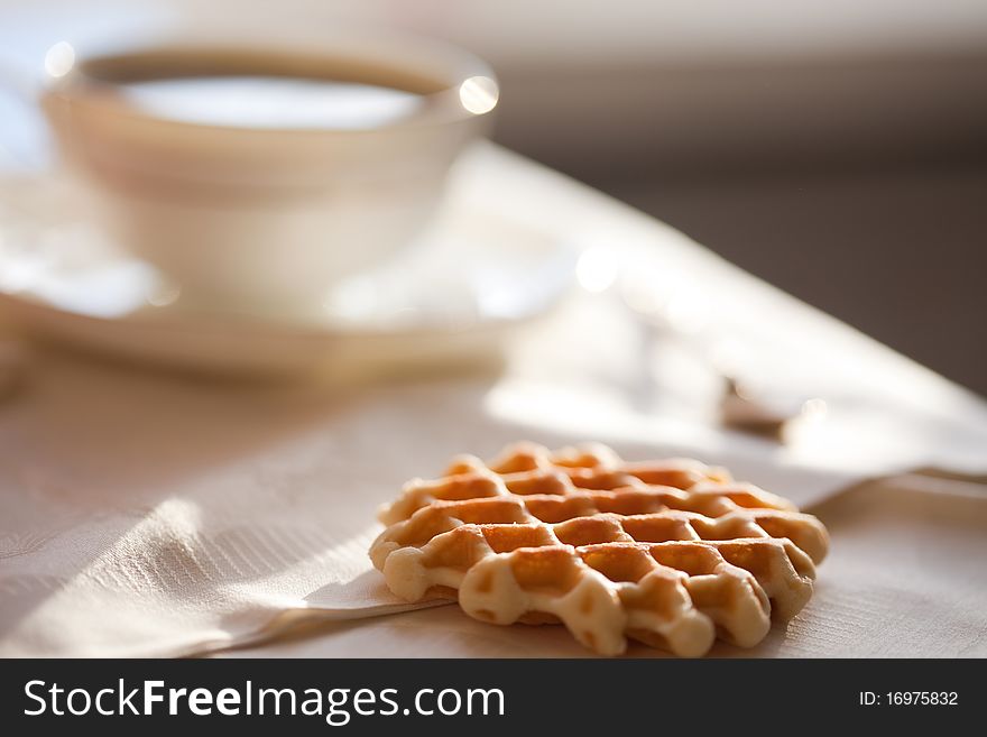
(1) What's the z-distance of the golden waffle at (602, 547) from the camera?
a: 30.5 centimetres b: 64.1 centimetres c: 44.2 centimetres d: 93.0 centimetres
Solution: a: 30.5 centimetres
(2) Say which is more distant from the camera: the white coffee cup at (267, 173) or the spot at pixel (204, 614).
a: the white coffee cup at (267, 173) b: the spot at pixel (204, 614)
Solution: a: the white coffee cup at (267, 173)
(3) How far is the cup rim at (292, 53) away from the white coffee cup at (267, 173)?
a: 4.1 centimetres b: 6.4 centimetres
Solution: b: 6.4 centimetres
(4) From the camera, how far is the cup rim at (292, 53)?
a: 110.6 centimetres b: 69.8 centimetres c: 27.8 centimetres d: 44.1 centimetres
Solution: d: 44.1 centimetres
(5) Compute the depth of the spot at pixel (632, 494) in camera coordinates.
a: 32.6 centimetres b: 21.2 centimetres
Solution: a: 32.6 centimetres
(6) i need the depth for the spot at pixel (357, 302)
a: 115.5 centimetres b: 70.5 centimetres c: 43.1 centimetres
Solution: c: 43.1 centimetres
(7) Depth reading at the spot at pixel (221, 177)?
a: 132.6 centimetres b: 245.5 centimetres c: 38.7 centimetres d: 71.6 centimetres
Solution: c: 38.7 centimetres
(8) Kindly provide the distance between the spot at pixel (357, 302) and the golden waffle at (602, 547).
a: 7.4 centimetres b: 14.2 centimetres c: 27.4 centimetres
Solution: b: 14.2 centimetres
